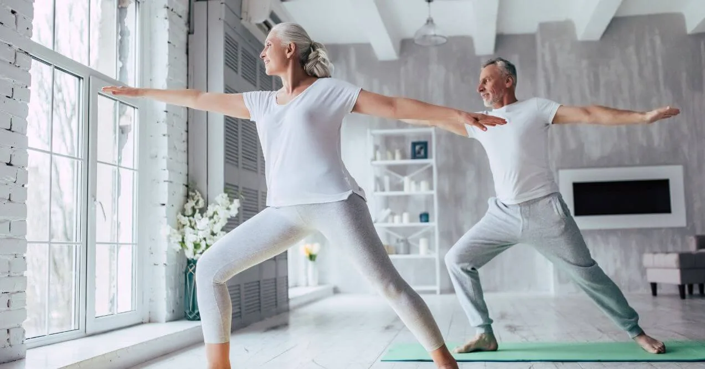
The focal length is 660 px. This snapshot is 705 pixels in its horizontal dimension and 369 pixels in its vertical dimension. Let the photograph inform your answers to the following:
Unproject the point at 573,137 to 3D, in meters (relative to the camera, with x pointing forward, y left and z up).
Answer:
(7.67, -2.56, 0.55)

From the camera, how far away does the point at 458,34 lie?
8188 mm

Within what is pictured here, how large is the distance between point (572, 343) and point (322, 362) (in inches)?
53.0

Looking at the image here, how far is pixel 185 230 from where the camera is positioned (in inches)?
163

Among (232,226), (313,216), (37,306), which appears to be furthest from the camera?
(232,226)

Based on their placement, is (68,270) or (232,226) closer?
(68,270)

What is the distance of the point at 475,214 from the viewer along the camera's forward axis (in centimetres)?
798

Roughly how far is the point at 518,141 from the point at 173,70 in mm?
2403

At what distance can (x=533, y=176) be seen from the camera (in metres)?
2.98

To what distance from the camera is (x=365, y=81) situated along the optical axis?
842cm

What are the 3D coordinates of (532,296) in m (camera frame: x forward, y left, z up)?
(7.19, -1.96, -1.21)

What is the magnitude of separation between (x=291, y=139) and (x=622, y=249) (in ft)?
20.8

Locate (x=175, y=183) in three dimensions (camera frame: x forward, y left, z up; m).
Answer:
(4.29, 1.15, 0.01)

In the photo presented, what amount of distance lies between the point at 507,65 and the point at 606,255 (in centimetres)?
497

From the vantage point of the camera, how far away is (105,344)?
3166 millimetres

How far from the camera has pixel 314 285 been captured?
322 inches

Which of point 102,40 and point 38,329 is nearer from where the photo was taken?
point 38,329

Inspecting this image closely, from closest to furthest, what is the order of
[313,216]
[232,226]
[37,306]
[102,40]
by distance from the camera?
[313,216] → [37,306] → [102,40] → [232,226]

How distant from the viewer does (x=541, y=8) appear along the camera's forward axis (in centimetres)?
734

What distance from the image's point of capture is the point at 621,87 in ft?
25.3

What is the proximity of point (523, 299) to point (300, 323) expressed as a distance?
2929 mm

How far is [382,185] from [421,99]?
3.80ft
